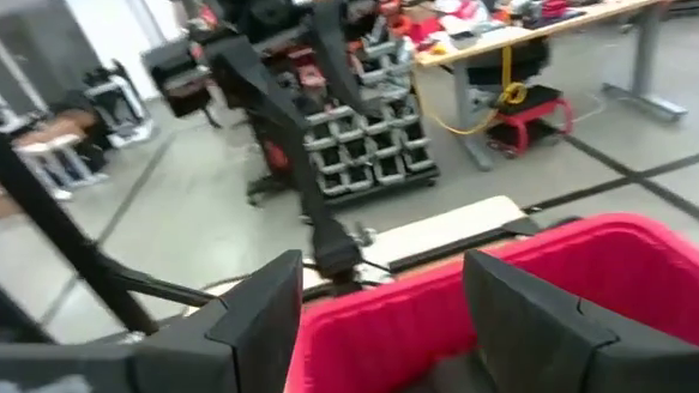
- What distance is the cluttered desk at (535, 10) from the camera at? Tell me briefly.
- About 2.12 m from the camera.
- What's the camera's distance to the grey parts rack at (367, 149)? Tell me briefly.
- Roughly 2.24 m from the viewpoint.
- What's the spatial distance between the cluttered desk at (535, 10) and the spot at pixel (142, 251)? Answer in a sentence.
- My estimate is 2.87 m.
- Estimate the distance from the camera to the spot at pixel (419, 339). Tell me briefly.
- Roughly 0.48 m from the viewpoint.
- Is the spot at pixel (122, 186) nearer to the point the photo was taken from than the spot at pixel (613, 80)?
- no
- Could you estimate how far the spot at pixel (142, 251) is from the camera? Tell me briefly.
- Looks like 2.65 m.
- What's the z-distance of the spot at pixel (43, 144) from the camera? Tell me briefly.
- Roughly 3.60 m.
